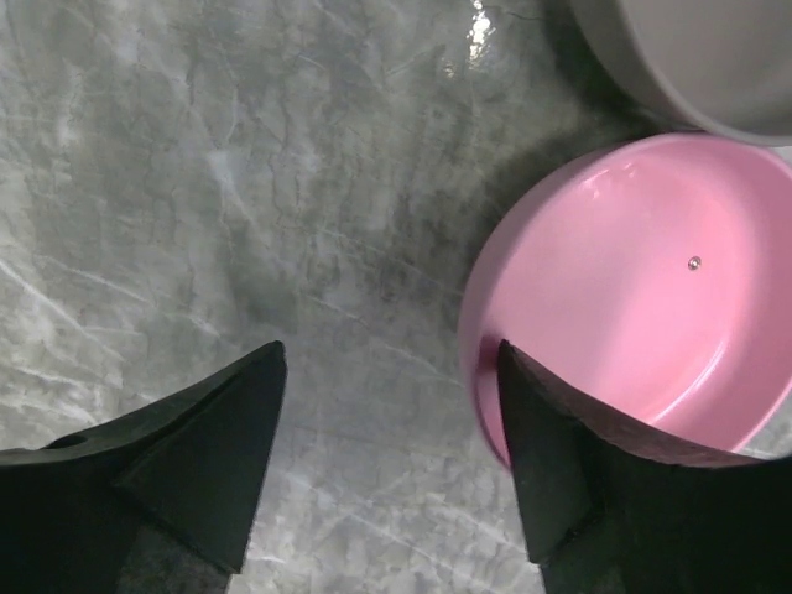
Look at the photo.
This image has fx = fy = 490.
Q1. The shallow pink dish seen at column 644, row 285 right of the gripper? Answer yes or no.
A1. yes

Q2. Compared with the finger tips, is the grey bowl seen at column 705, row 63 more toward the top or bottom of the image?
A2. top

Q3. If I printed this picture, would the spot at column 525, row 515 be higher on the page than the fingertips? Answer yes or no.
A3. no

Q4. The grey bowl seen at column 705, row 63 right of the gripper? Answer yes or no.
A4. yes

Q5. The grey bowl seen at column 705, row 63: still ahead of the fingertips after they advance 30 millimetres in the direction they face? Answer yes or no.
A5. yes

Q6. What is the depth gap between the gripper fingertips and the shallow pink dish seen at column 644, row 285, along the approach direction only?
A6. 2.0 centimetres

